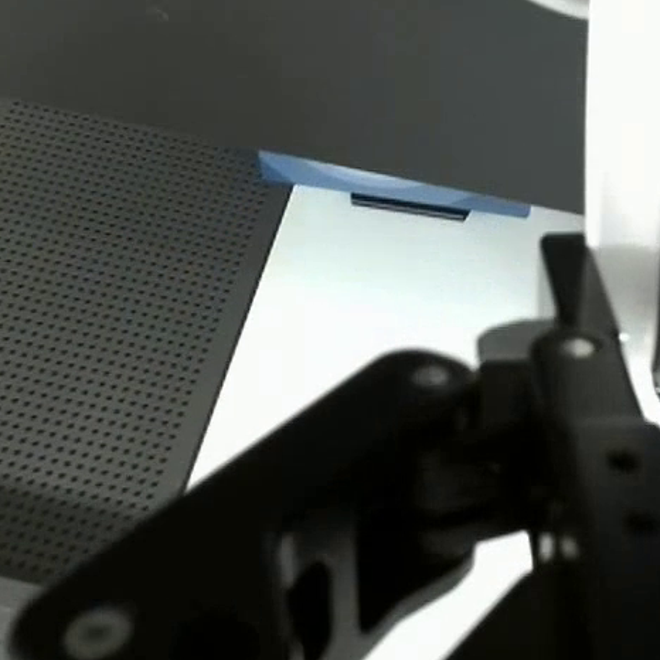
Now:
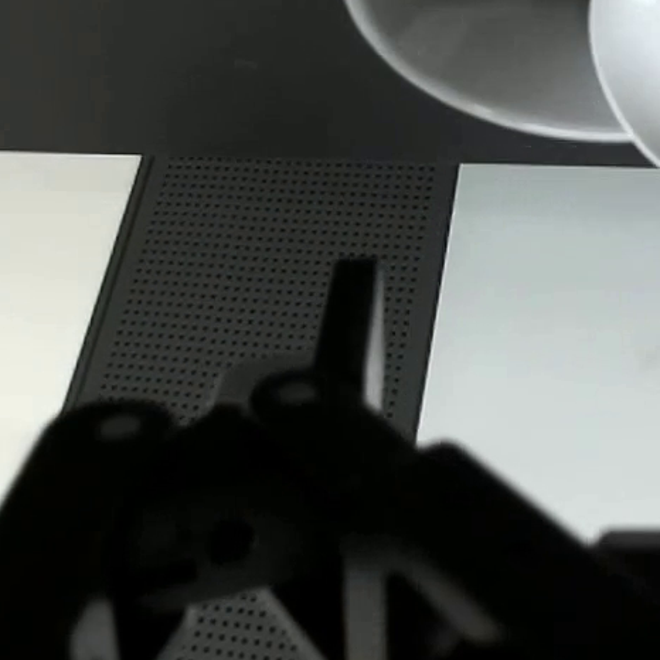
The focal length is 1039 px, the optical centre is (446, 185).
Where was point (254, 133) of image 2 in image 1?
[138, 99]
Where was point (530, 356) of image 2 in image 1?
hidden
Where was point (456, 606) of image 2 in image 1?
on the gripper
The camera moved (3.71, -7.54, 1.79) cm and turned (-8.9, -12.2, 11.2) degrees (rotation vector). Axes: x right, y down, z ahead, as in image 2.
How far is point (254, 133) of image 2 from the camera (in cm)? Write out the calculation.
In image 1: (138, 99)
Lens distortion: small
Corrected for the turn = (138, 99) rotated by (8.9, 12.2, -11.2) degrees = (337, -20)
Parallax in y = -20 - 133 = -153 px
Pixels from centre = -20 - 185 = -205 px
Depth = (focal length × move down - pixels from centre × move ahead) / parallax = (1039 × (-7.54) - (-205) × 1.79) / (-153) = (-7834.06 - (-366.95)) / (-153) = -7467.11 / (-153) = 48.8 cm
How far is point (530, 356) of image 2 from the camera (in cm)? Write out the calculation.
In image 1: hidden, so can't triangulate
Estimated depth ≈ 84.1 cm
